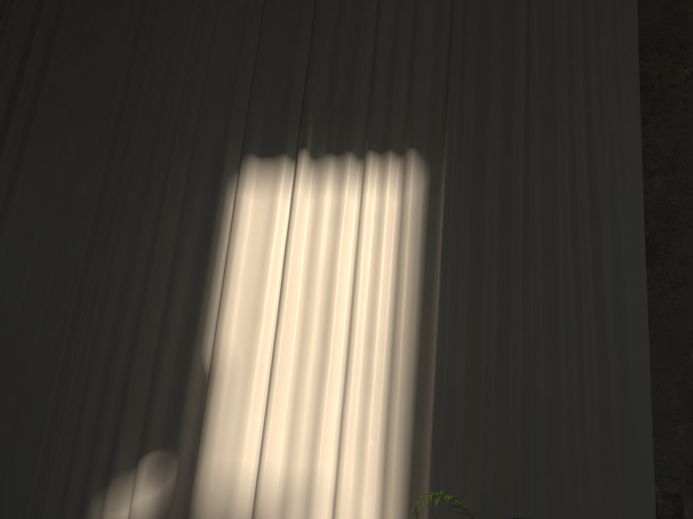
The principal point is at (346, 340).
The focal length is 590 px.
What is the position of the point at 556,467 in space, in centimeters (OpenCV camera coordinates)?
(158, 96, 446)

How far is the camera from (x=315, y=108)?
575cm

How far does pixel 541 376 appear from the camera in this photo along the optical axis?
4669 mm

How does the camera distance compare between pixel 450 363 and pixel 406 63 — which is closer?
pixel 450 363

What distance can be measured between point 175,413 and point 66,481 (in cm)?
117

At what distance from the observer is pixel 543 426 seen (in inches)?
180

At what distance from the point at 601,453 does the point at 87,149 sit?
5.72m

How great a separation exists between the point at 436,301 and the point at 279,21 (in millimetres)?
3521

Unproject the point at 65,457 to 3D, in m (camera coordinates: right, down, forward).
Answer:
(-2.55, 1.07, 5.40)

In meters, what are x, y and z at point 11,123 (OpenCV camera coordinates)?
(-3.76, -2.43, 6.66)

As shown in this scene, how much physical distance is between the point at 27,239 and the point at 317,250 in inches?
123

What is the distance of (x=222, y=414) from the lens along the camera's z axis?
5.15 m

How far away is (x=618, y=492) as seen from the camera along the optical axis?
4.32 metres

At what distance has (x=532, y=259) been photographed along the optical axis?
4867 mm

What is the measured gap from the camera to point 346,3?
5990mm

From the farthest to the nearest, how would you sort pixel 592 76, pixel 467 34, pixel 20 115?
pixel 20 115 → pixel 467 34 → pixel 592 76

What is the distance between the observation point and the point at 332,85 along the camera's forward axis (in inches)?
228

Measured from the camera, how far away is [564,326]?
15.4 ft

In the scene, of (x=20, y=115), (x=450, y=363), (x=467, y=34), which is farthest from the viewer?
(x=20, y=115)

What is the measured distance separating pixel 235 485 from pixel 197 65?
435cm

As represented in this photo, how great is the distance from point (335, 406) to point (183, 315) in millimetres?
1687

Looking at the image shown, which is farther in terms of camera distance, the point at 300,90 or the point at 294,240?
the point at 300,90
